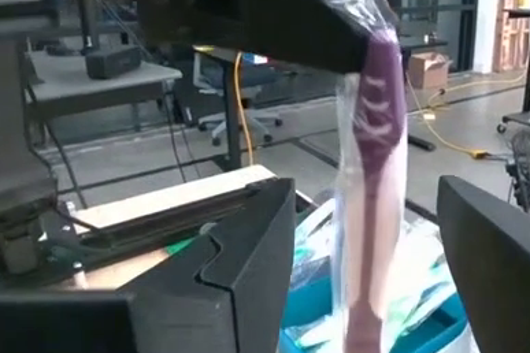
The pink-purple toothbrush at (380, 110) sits 0.027 m from the gripper's fingertips.
